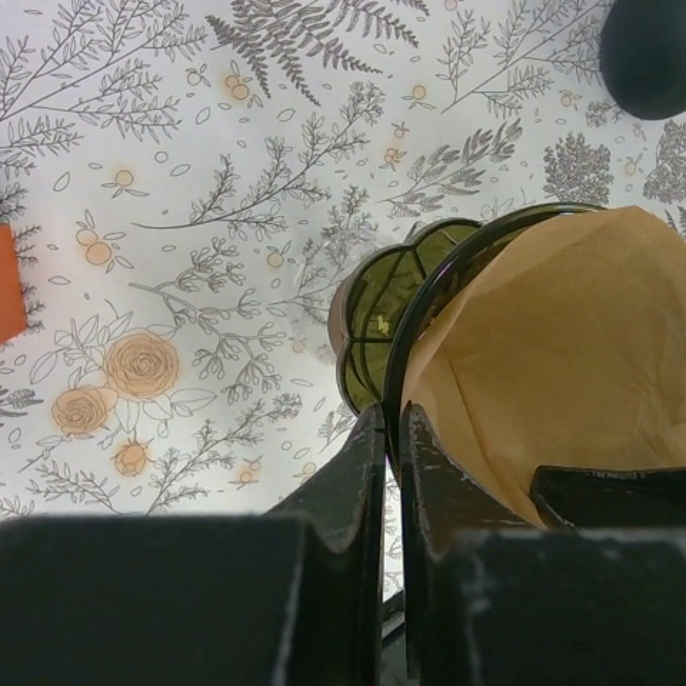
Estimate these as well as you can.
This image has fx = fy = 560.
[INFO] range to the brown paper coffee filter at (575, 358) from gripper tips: 3 in
